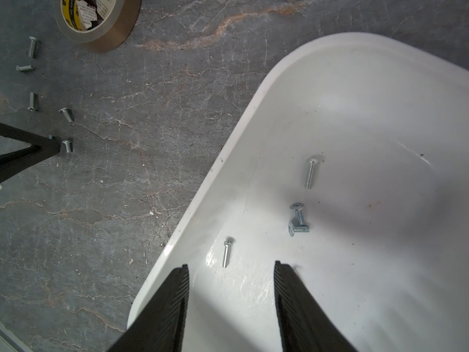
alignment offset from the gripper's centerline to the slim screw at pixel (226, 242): 0.2 inches to the left, 1.8 inches down.
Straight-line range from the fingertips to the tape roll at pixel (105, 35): 9.9 inches.
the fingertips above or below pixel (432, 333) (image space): Above.
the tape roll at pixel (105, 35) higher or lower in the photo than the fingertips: Higher.
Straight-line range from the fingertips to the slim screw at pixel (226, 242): 3.2 inches.
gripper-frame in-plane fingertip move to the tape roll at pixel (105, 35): 5.3 inches to the left, 4.4 inches up.
